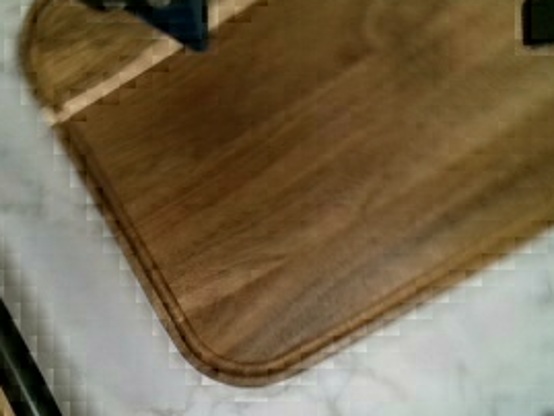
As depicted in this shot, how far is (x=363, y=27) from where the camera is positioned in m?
0.426

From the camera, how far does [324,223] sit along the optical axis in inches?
16.09

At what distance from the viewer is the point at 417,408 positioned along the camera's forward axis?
408 millimetres

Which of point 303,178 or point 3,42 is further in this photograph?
point 3,42

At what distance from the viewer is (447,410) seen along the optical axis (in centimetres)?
40.8

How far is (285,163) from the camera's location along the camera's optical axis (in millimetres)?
415

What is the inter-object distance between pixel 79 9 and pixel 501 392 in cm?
37.7

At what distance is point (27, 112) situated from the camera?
43.9cm

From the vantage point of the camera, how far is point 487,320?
1.362ft

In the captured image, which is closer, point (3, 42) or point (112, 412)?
point (112, 412)

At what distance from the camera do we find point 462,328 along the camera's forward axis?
41.4cm

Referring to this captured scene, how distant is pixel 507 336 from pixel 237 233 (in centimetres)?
18.3

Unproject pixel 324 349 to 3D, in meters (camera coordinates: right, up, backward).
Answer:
(0.029, -0.088, -0.396)

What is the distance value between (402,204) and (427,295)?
0.058 meters

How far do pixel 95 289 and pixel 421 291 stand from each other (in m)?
0.212

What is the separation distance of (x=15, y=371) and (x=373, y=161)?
24.7 cm

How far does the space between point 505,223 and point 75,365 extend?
292mm

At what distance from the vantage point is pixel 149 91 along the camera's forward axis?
0.425m

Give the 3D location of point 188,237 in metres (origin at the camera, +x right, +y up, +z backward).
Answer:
(-0.058, -0.019, -0.411)

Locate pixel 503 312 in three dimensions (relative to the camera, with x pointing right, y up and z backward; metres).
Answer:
(0.144, -0.066, -0.416)
